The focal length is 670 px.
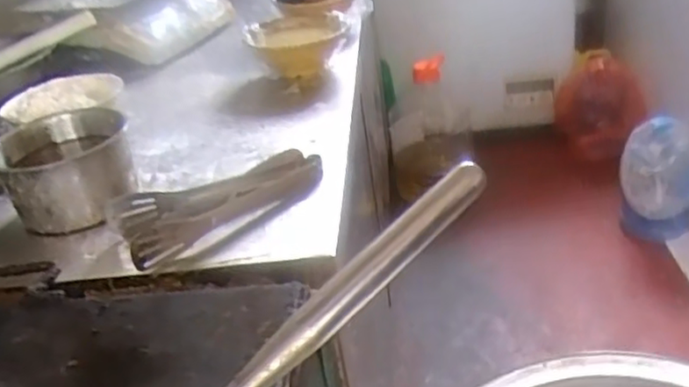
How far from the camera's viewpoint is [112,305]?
1.865 ft

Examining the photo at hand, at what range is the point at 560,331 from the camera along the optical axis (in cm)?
187.0

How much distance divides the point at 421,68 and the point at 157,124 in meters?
1.386

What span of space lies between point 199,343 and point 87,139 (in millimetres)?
372

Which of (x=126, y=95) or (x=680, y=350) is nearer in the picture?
(x=126, y=95)

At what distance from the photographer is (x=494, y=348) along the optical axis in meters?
1.808

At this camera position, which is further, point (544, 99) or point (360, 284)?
point (544, 99)

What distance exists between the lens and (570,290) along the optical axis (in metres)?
2.012

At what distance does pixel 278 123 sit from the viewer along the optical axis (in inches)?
36.48

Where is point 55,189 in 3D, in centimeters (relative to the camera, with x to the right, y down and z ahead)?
(-29.9, -0.4, 70.3)

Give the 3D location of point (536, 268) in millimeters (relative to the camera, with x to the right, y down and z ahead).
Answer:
(607, 238, 2106)

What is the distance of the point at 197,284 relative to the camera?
2.152ft

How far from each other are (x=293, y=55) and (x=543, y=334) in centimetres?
121.4

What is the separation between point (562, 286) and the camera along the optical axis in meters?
2.026

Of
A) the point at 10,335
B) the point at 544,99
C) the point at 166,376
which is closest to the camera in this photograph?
the point at 166,376

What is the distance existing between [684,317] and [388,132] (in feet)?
3.581

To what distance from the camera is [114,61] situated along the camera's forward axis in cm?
114.5

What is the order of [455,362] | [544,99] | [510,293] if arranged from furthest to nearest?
[544,99] → [510,293] → [455,362]

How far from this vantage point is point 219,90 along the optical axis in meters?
1.049

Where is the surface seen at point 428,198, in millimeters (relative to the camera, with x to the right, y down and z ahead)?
(40, 2, 318)

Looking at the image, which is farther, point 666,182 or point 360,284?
point 666,182

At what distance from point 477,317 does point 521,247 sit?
21.12 inches

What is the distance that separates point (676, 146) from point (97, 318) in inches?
69.85
